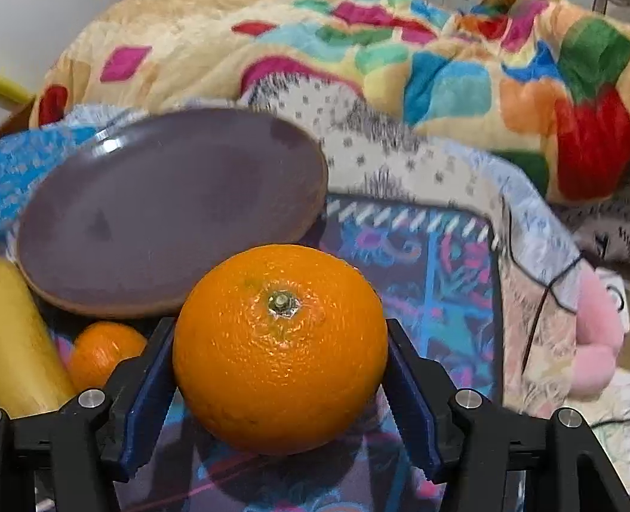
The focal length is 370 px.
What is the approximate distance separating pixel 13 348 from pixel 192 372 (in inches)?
3.56

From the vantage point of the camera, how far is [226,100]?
41.1 centimetres

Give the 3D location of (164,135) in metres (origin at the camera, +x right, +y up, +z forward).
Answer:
(-0.114, 0.092, 0.256)

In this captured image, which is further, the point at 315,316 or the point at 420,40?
the point at 420,40

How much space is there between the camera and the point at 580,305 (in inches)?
13.38

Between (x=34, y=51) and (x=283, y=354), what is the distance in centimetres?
164.5

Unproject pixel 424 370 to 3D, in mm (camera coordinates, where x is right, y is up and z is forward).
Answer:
(28, -29, 88)

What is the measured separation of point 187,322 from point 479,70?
0.515m

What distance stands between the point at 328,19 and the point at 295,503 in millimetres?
803

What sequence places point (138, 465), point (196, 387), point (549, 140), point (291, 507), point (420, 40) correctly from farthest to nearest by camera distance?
point (420, 40) > point (549, 140) > point (291, 507) > point (196, 387) > point (138, 465)

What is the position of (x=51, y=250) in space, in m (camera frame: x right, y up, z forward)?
(-0.151, 0.002, 0.174)

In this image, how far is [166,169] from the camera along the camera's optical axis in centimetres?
23.3

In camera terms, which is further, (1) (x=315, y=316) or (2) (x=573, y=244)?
(2) (x=573, y=244)

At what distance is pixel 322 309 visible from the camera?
3.48 inches

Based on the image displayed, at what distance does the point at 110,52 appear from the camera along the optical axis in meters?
0.513

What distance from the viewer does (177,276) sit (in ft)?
0.556

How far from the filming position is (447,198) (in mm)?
214

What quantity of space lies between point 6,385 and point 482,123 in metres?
0.482

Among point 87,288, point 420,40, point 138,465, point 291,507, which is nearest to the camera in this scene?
point 138,465

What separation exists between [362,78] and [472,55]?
202 millimetres

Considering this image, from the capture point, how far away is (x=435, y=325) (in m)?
0.158

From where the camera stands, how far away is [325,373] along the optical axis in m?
0.082

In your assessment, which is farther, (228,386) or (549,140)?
(549,140)
